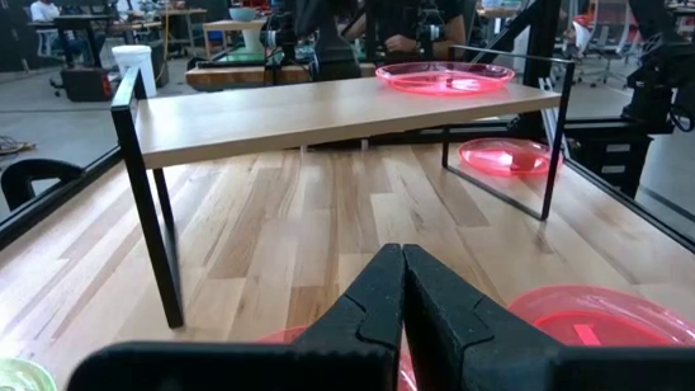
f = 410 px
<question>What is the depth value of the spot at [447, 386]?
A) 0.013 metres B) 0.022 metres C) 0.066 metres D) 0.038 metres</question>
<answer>C</answer>
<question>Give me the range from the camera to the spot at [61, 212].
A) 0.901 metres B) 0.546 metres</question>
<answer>B</answer>
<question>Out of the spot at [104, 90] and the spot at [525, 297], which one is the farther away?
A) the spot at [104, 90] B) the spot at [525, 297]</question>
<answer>A</answer>
